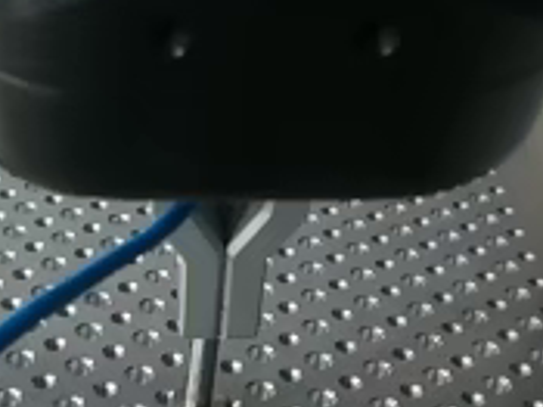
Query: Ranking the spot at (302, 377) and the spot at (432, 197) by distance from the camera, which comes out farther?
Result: The spot at (432, 197).
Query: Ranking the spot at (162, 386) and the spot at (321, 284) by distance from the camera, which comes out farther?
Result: The spot at (321, 284).
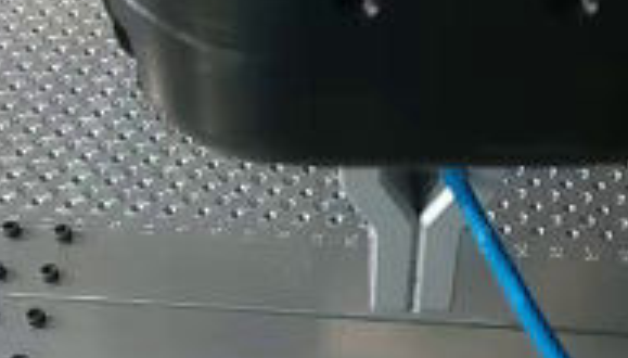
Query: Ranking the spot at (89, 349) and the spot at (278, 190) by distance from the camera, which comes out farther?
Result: The spot at (278, 190).
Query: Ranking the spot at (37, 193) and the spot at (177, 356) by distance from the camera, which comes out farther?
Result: The spot at (37, 193).
